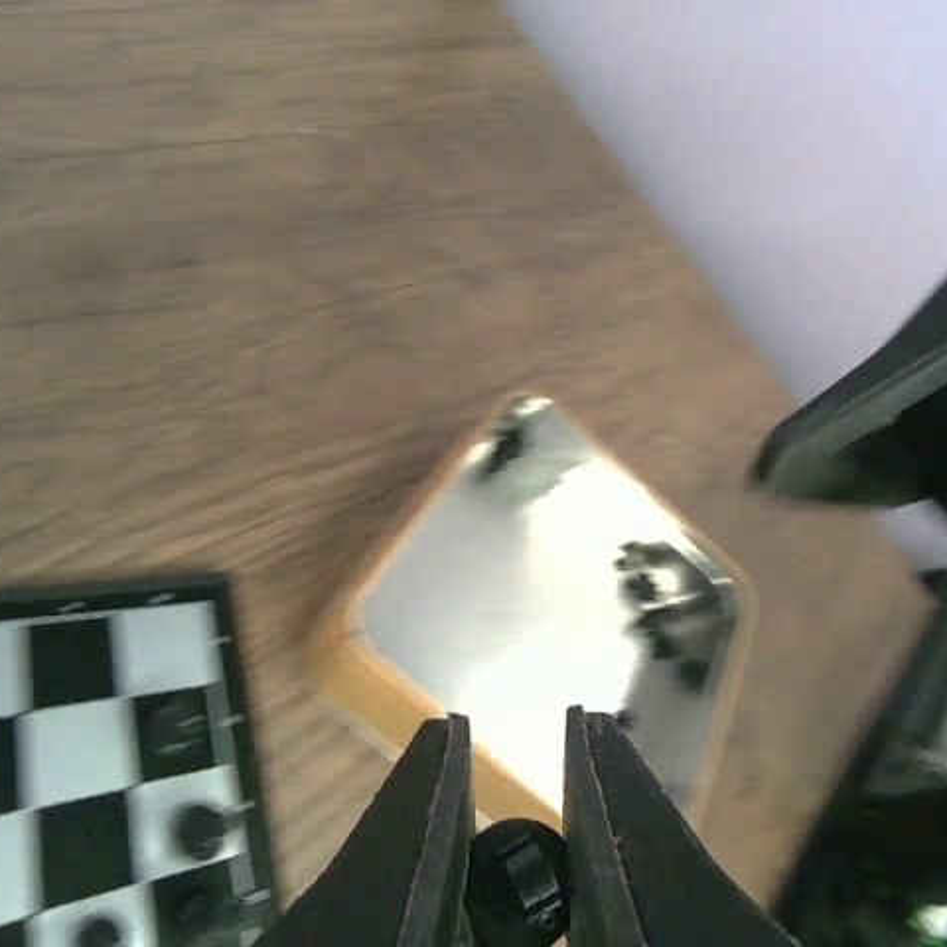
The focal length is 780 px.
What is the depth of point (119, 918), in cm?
25.1
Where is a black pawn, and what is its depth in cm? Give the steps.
Pixel: (202, 827)
Endpoints: (175, 825), (224, 839)
Apparent size = sqrt((224 - 175)**2 + (839 - 825)**2) = 51 px
Real size ~ 1.8 cm
Distance = focal length * real size / apparent size = 780 * 1.8 / 51 = 27.5 cm
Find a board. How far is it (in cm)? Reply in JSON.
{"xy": [66, 734], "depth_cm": 26.6}
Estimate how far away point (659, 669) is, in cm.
44.7
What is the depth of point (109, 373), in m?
0.350
